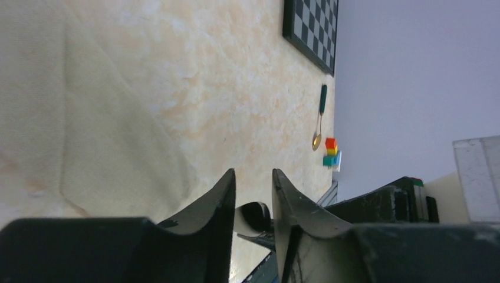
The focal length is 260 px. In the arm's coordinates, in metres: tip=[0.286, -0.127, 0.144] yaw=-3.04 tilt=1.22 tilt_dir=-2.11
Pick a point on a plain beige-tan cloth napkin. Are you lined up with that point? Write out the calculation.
Plain beige-tan cloth napkin: pixel (92, 160)
Where the gripper would land, going straight down: (254, 174)
Gap right in the picture ≈ -0.034 m
Gap up in the picture ≈ 0.004 m
Picture right, in the arm's axes = (cos(yaw), sin(yaw)) = (cos(-3.04), sin(-3.04)) = (-0.995, -0.101)
Picture up, in the arm's axes = (-sin(yaw), cos(yaw)) = (0.101, -0.995)
Move = gap right × picture right + gap up × picture up = -0.034 × (-0.995, -0.101) + 0.004 × (0.101, -0.995) = (0.034, -0.001) m
Target = tip + move = (0.286, -0.127) + (0.034, -0.001) = (0.320, -0.128) m
Length of the move = √(0.034² + (-0.001)²) = 0.034 m
Lined up (within 0.02 m)? 0.034 ≥ 0.02, so no
